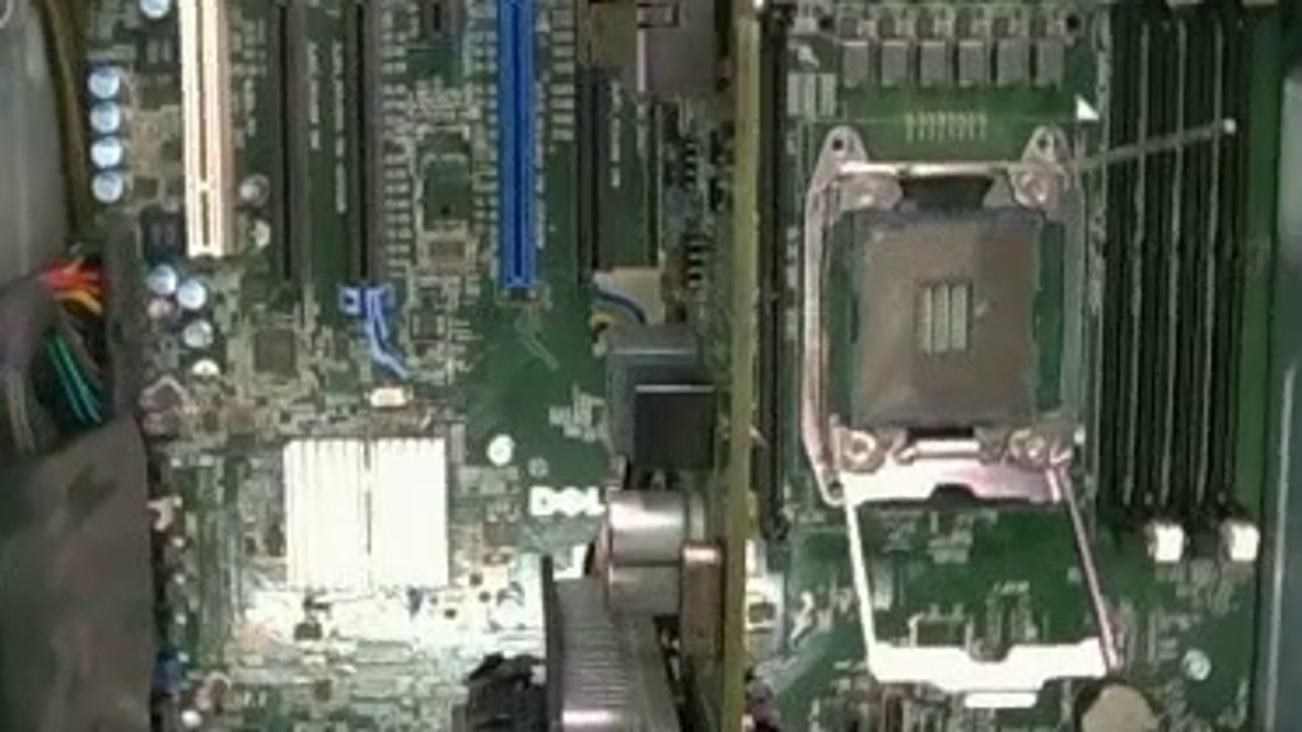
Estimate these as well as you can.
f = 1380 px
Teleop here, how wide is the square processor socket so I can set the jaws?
Probably around 2.0 in.
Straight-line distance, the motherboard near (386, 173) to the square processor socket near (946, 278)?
That's roughly 6.1 in.
